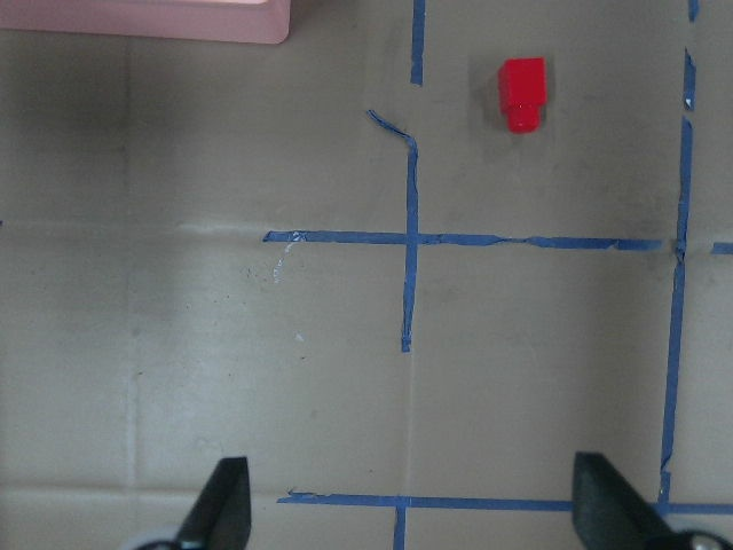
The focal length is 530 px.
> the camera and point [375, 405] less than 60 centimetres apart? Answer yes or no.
yes
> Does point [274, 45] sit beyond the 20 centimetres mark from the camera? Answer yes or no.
yes
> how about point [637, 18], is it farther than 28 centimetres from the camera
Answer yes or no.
yes
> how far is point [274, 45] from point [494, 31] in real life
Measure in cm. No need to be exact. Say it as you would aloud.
nineteen centimetres
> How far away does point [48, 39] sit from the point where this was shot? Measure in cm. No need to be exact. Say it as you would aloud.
forty-six centimetres
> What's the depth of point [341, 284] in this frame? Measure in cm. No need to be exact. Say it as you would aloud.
forty-eight centimetres
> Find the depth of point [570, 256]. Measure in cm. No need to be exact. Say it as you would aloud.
forty-seven centimetres
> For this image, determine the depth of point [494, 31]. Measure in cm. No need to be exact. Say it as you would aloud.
forty-six centimetres
